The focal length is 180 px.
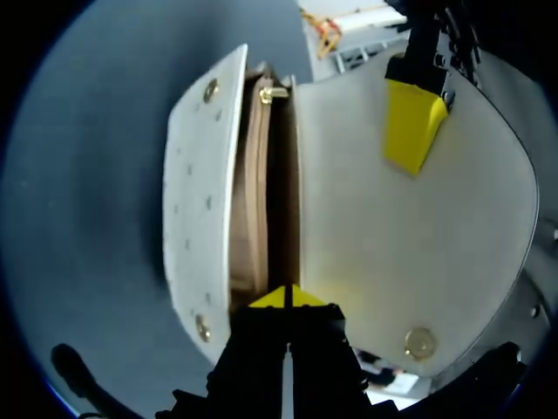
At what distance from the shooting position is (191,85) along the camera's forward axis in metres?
0.17

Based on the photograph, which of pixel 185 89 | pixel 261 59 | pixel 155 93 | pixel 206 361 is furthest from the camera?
pixel 261 59

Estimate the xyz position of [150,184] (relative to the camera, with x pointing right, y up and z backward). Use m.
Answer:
(-0.147, 0.034, -0.157)

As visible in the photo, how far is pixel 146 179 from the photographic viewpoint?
15.3 cm

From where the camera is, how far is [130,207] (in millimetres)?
140

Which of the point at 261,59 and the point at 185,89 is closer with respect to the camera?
the point at 185,89

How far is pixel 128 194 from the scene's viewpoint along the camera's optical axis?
0.14 m

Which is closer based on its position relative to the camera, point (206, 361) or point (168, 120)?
point (168, 120)

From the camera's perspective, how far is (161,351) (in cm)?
14.9

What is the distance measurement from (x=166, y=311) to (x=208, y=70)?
1.076ft

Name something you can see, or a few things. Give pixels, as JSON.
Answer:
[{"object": "round snap", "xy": [418, 342]}]

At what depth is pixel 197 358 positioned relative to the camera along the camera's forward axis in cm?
18.8

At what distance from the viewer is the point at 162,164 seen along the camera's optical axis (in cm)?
16.6

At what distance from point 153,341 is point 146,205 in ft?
0.55

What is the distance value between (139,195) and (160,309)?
0.436 feet

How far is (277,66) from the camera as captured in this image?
0.976ft

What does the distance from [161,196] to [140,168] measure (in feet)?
0.13

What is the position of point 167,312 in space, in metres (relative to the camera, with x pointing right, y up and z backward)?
(-0.144, -0.115, -0.168)
